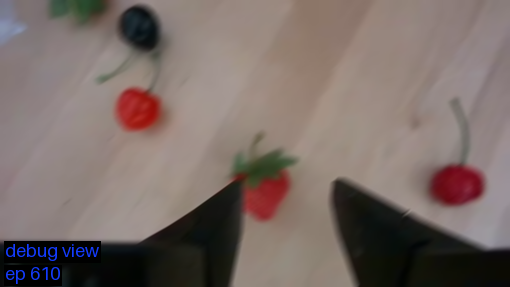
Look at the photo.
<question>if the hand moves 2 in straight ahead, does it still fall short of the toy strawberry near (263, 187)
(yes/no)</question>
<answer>no</answer>
